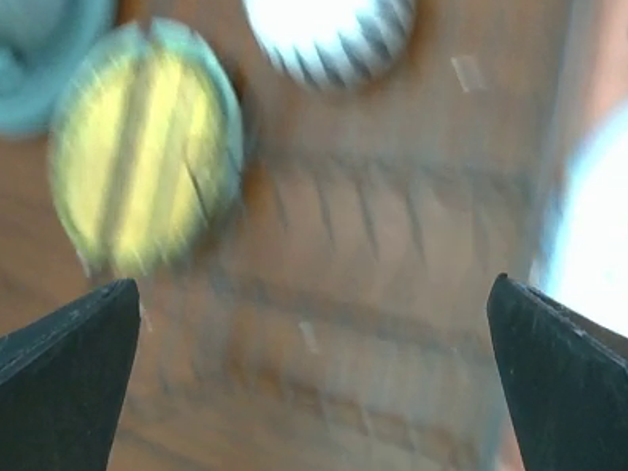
* **camera range to the spot at pixel (373, 417):** 16 inches
* **the spot at pixel (322, 245) camera range:** 17 inches
* **depth to the spot at pixel (221, 419):** 18 inches
* **estimated 3D distance, the spot at pixel (57, 284) to the spot at pixel (221, 419):** 8 inches
* **the spot at pixel (57, 284) or the spot at pixel (525, 189) in front:** the spot at pixel (525, 189)
* **distant one of the spot at pixel (611, 0), the spot at pixel (192, 397):** the spot at pixel (192, 397)
